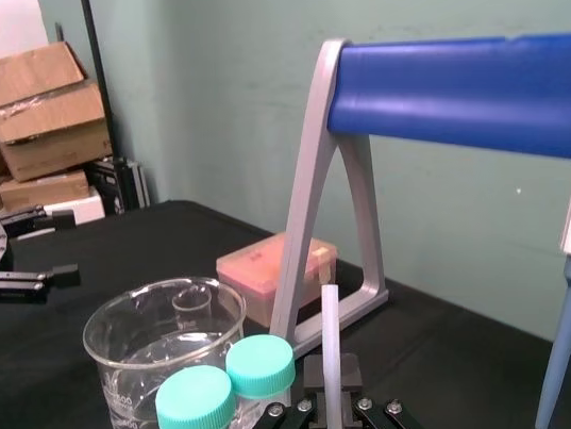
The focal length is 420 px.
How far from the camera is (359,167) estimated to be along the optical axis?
1.275 ft

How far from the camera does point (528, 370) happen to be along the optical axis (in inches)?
13.80

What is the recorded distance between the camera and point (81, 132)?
1.75 meters

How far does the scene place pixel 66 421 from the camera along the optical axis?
34.0 cm

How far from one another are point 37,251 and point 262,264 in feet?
1.39

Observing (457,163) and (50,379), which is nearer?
(50,379)

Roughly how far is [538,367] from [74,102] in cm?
180.7

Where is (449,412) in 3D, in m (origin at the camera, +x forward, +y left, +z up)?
(0.317, -0.128, -0.154)

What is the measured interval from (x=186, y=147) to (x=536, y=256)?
3.683 feet

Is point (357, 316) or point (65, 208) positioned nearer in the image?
point (357, 316)

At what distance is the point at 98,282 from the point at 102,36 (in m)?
1.50

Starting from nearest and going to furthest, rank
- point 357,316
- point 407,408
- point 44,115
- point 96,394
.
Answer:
1. point 407,408
2. point 96,394
3. point 357,316
4. point 44,115

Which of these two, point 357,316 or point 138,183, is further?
point 138,183

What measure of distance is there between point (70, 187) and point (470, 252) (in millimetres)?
1552

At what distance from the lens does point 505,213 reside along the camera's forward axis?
0.66m

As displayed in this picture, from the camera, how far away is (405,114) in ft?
0.96

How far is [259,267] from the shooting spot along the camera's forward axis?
1.478 feet

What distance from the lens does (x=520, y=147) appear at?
0.795 ft

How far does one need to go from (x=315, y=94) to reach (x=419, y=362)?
254 mm

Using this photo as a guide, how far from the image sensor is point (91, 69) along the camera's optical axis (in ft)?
6.46

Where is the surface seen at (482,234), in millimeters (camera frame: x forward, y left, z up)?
(704, -339, -35)

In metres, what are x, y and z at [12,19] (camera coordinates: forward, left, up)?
(2.285, 1.448, 1.034)

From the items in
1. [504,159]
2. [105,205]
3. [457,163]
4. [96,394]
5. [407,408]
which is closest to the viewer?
[407,408]
